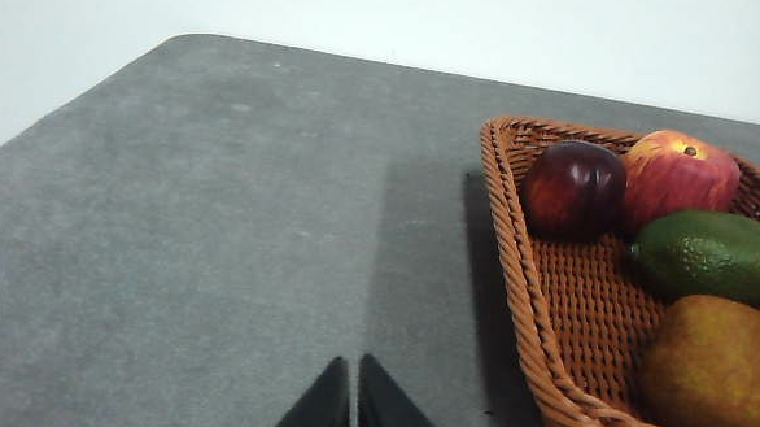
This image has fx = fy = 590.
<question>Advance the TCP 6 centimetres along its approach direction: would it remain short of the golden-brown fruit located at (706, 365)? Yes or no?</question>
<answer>Yes</answer>
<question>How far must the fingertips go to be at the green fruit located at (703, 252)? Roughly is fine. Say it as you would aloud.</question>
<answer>Twenty-seven centimetres</answer>
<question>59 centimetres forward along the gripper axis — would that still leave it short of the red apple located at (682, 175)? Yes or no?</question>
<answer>No</answer>
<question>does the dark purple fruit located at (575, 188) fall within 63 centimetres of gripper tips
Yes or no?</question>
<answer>Yes</answer>
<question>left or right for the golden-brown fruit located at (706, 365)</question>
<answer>Right</answer>
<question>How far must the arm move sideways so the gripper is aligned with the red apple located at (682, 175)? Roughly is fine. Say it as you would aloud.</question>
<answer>Nineteen centimetres right</answer>
